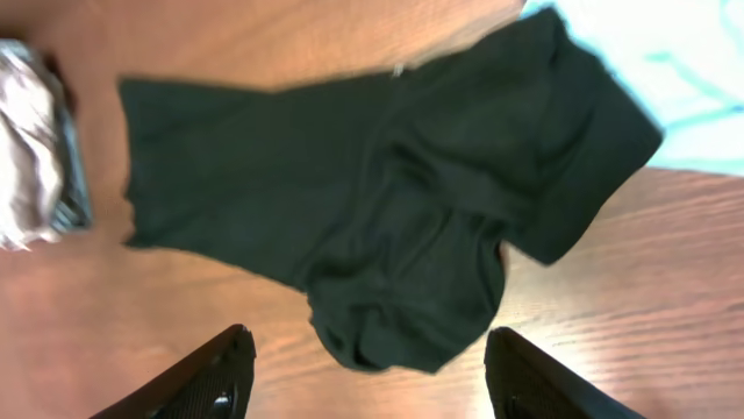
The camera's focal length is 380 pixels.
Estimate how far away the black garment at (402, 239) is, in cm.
39.6
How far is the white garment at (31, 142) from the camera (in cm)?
55.2
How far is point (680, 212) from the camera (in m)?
0.298
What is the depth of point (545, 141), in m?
0.324
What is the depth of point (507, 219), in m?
0.341
